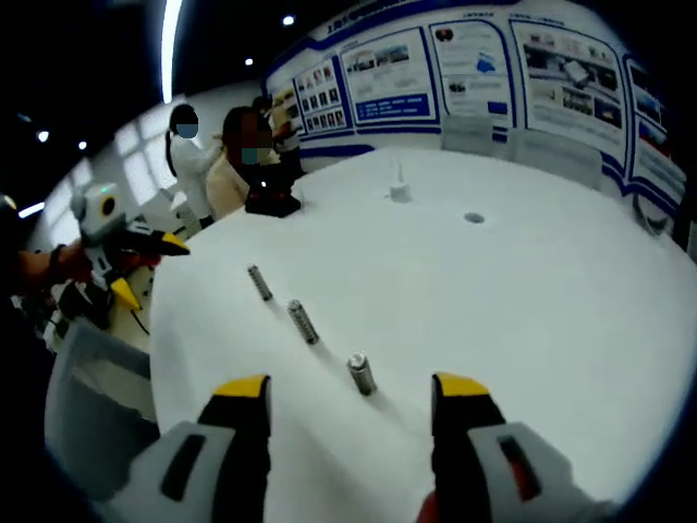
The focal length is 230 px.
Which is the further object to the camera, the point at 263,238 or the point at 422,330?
the point at 263,238

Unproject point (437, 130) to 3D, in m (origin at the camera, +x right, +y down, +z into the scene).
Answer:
(0.820, -1.354, 1.801)

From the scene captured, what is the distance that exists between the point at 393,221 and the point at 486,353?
0.961ft

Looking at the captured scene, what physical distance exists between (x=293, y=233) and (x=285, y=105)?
158.59 inches

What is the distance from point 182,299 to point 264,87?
4.887m

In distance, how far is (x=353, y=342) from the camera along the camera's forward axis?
0.760 feet

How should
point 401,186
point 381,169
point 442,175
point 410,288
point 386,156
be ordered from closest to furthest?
point 410,288
point 401,186
point 442,175
point 381,169
point 386,156

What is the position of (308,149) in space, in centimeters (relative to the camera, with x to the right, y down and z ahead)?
(-74.3, -205.2, 346.6)

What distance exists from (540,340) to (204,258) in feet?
2.104

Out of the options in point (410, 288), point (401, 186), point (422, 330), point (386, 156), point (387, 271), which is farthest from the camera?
point (386, 156)

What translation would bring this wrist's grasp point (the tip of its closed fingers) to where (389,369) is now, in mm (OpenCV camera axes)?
(31, 32, 73)

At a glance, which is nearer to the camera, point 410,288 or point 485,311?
point 485,311

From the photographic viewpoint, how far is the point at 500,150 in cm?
145.6

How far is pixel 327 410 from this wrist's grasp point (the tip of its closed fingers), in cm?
8.6

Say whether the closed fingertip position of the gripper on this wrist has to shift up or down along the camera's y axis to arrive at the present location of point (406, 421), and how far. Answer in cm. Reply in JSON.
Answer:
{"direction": "down", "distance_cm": 6.3}

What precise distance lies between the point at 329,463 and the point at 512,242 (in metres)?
0.382

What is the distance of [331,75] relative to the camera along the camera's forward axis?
2153 millimetres

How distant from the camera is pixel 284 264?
14.75 inches

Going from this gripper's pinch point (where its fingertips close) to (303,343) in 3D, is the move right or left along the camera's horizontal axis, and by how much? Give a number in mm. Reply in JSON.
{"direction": "left", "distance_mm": 59}

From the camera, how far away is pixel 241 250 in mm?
455

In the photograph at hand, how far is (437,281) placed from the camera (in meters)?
0.275

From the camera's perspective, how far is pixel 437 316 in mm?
235

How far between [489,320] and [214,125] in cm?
484.7

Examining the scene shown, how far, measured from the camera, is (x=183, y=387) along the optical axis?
20.5 cm

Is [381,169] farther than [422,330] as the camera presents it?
Yes

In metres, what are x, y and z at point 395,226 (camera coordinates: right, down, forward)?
(0.078, -0.080, 0.401)

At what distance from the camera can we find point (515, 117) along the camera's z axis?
3.784ft
